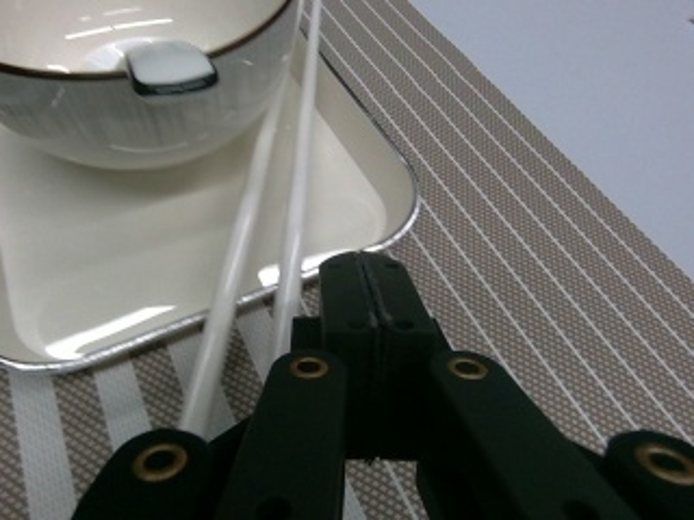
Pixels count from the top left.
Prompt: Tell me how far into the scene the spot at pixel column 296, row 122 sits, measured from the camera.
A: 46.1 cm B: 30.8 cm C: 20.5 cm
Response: C

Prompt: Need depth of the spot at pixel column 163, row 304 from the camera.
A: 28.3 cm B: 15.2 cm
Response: B

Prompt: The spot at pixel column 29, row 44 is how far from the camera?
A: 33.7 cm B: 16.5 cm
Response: B

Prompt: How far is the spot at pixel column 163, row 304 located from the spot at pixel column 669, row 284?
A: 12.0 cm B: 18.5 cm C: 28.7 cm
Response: B

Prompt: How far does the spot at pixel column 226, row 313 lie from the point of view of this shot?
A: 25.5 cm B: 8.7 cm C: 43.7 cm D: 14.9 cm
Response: D

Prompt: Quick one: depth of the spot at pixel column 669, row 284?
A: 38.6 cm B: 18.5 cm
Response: B

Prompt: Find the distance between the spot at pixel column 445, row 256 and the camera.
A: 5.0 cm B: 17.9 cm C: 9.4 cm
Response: B

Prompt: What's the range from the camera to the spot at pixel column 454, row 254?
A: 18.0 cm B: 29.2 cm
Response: A

